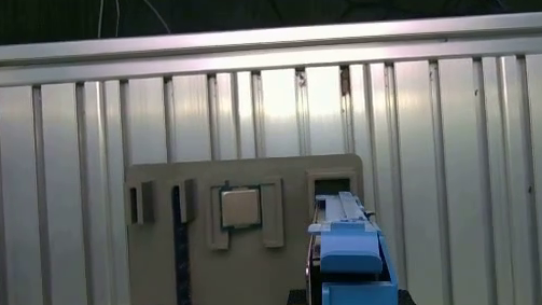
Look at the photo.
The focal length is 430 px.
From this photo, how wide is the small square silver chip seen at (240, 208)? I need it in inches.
1.3 inches.
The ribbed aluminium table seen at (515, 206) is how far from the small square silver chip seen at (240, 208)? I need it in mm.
245 millimeters.
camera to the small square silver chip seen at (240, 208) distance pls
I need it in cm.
36.5 centimeters.
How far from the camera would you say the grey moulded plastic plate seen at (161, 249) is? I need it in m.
0.374 meters.
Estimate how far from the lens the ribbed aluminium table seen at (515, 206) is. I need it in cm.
38.5 centimeters.
